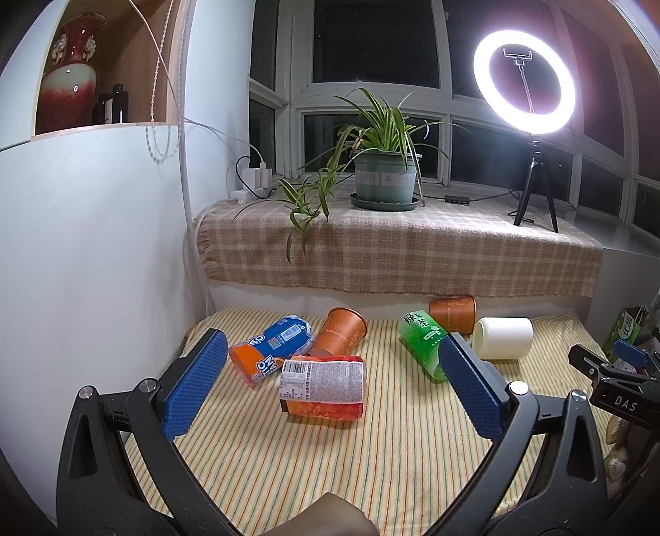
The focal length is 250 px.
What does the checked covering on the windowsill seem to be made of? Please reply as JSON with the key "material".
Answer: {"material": "fabric"}
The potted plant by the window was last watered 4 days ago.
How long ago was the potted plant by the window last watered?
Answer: 4 days ago
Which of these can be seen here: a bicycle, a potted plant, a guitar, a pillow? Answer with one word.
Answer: Plant
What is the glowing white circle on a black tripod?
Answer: A ring light
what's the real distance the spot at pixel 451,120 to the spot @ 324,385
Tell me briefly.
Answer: Just about 119cm.
